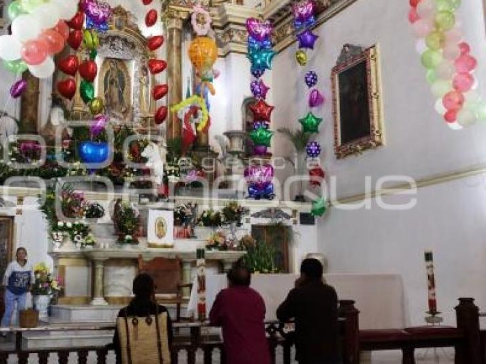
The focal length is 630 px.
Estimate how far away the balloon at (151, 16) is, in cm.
1406.2
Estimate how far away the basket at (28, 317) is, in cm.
854.7
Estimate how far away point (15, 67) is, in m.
10.492
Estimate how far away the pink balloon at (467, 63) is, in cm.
978.1
